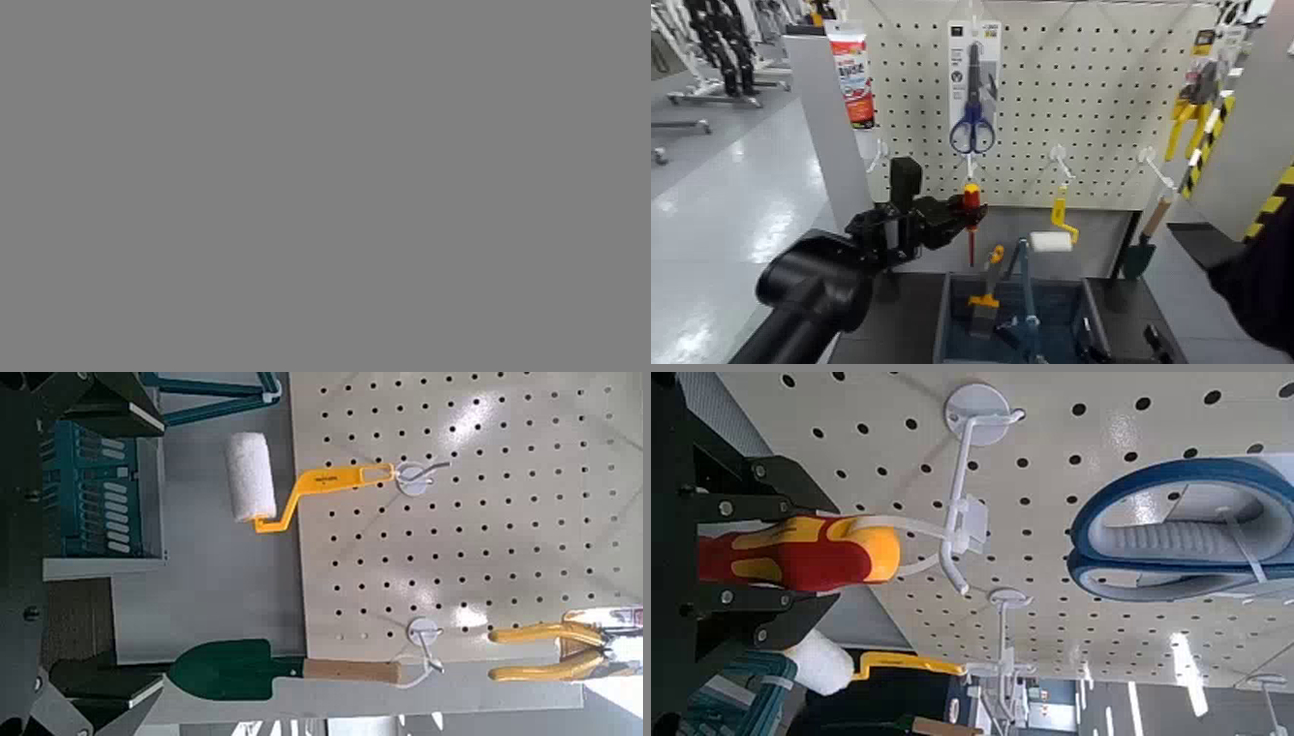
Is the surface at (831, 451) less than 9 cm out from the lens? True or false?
False.
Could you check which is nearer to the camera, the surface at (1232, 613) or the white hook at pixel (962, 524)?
The white hook at pixel (962, 524).
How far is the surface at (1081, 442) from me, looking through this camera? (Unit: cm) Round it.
17 cm.
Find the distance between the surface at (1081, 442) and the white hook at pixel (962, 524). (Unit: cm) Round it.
9 cm.
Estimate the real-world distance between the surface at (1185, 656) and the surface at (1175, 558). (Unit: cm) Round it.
32 cm.
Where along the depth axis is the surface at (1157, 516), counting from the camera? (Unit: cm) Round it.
21 cm.
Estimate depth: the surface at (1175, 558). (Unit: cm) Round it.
10 cm.
